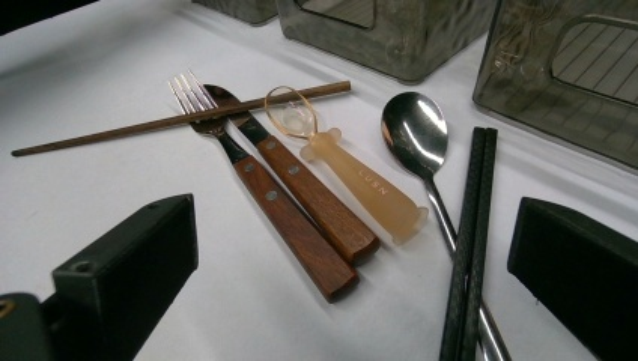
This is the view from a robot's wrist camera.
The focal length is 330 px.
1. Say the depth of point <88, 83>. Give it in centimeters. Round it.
30 centimeters.
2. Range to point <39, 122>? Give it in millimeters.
271 millimeters.
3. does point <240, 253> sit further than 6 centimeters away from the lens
Yes.
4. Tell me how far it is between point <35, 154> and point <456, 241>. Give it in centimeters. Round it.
29 centimeters.
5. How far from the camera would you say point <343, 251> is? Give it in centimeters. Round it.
14 centimeters.
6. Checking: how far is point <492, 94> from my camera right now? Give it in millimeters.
184 millimeters.
